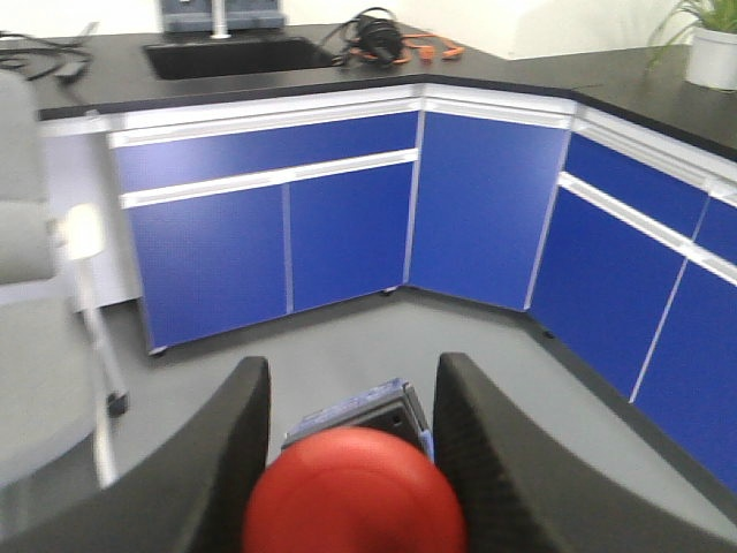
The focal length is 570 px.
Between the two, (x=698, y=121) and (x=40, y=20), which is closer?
(x=698, y=121)

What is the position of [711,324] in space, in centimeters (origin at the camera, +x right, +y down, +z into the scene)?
(73.6, 15.3, 119.7)

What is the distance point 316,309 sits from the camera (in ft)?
6.047

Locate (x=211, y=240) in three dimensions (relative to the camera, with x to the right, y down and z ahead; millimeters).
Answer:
(-378, -28, 1483)

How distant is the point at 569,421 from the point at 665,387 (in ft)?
0.801

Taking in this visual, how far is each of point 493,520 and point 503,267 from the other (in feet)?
5.467

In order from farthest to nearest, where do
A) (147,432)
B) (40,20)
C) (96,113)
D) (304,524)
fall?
(40,20), (147,432), (96,113), (304,524)

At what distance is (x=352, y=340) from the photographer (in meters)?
1.723

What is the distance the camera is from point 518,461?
0.079 meters

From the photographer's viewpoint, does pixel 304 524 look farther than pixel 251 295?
No

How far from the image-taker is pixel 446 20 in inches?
74.52

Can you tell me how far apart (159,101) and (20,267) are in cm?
44.7

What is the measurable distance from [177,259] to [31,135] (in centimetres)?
48.4

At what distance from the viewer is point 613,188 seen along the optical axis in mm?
1359

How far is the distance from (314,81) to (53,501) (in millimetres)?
1124

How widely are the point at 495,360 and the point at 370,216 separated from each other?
1.818 ft

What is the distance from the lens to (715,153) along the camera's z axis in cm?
109.7

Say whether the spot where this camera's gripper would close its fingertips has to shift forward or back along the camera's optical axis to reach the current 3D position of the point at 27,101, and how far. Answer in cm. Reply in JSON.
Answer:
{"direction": "forward", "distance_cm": 93.6}

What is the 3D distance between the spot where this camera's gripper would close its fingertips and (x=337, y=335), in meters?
1.641

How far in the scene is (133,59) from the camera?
154.4 centimetres

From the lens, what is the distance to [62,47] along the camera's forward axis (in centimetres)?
159.0

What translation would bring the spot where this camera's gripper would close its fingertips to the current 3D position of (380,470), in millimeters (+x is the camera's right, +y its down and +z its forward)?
(4, 5, -28)

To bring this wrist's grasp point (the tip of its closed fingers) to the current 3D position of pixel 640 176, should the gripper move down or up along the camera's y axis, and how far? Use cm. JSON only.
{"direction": "up", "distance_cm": 19.5}

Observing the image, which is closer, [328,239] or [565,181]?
[565,181]

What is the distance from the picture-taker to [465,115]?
1.523m

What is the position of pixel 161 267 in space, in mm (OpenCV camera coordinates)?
(-499, 43, 1463)

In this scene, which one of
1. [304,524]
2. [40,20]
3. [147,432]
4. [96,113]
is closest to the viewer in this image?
[304,524]
